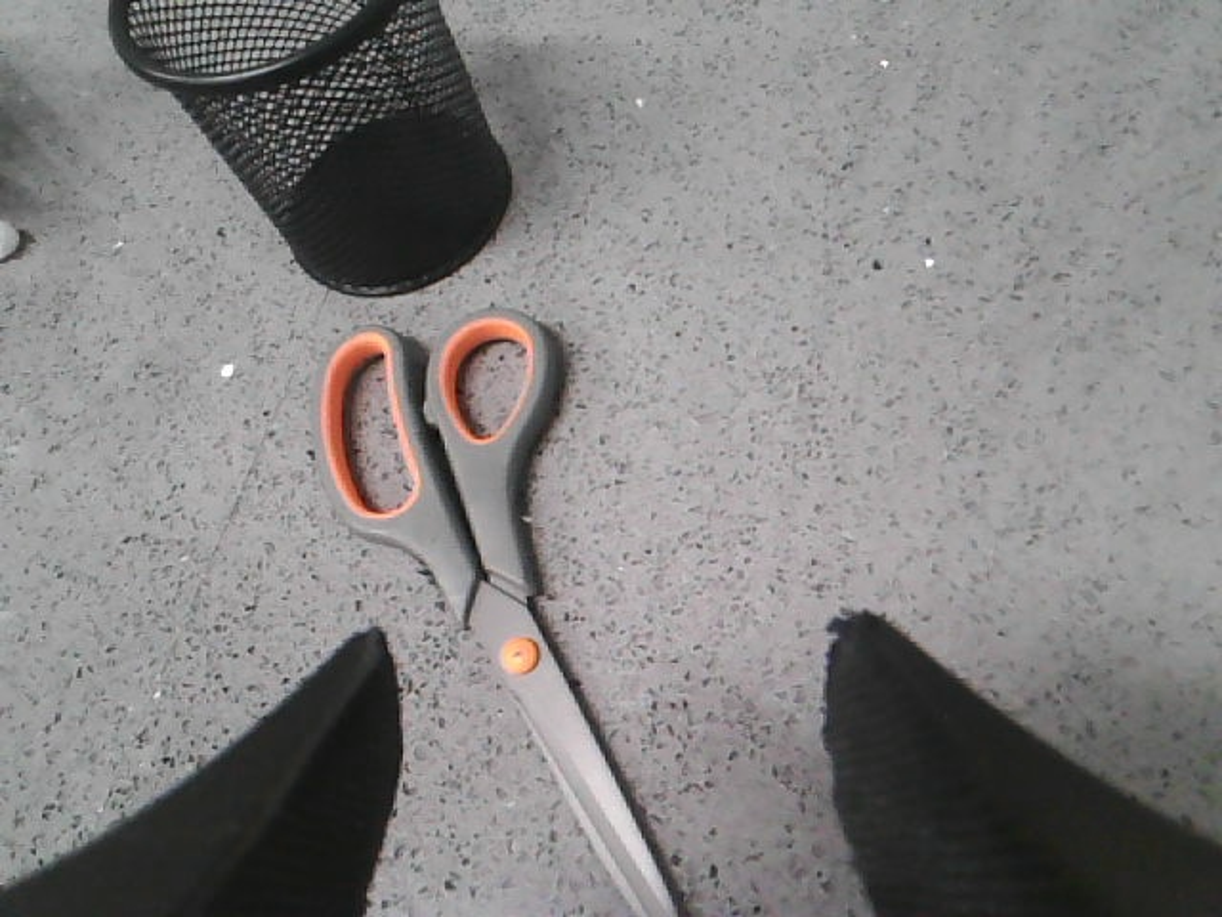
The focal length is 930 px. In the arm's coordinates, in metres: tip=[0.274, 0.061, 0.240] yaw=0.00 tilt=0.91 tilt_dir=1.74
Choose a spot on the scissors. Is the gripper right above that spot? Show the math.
Scissors: at (461, 520)
Where the gripper would land: (741, 834)
Error right in the picture ≈ -0.071 m
Error up in the picture ≈ 0.086 m
Picture right, in the arm's axes = (cos(yaw), sin(yaw)) = (cos(0.00), sin(0.00)) = (1.000, 0.000)
Picture up, in the arm's axes = (-sin(yaw), cos(yaw)) = (0.000, 1.000)
Move = error right * picture right + error up * picture up = -0.071 * (1.000, 0.000) + 0.086 * (0.000, 1.000) = (-0.071, 0.086) m
New position = tip + move = (0.274, 0.061) + (-0.071, 0.086) = (0.203, 0.147) m
Distance to move = sqrt((-0.071)^2 + 0.086^2) = 0.112 m
Lined up (within 0.02 m)? 0.112 >= 0.02, so no
